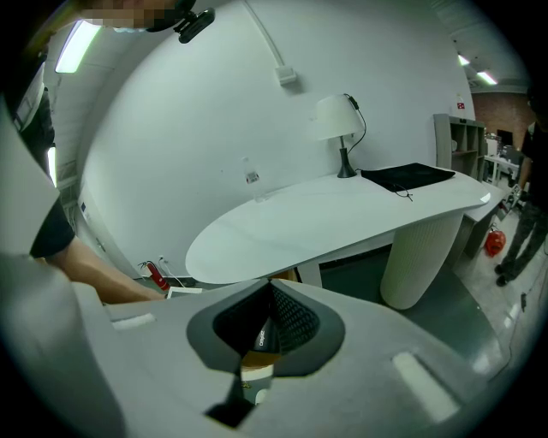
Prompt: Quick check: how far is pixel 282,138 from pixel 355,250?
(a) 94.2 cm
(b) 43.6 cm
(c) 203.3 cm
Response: a

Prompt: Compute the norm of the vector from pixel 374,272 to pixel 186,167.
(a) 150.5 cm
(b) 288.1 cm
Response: a

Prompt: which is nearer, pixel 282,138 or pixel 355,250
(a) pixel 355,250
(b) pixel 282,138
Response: b

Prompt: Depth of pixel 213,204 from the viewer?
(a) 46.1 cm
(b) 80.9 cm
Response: b

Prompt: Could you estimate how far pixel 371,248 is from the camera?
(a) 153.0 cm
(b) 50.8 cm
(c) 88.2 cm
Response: c

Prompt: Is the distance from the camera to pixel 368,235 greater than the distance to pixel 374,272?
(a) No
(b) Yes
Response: a

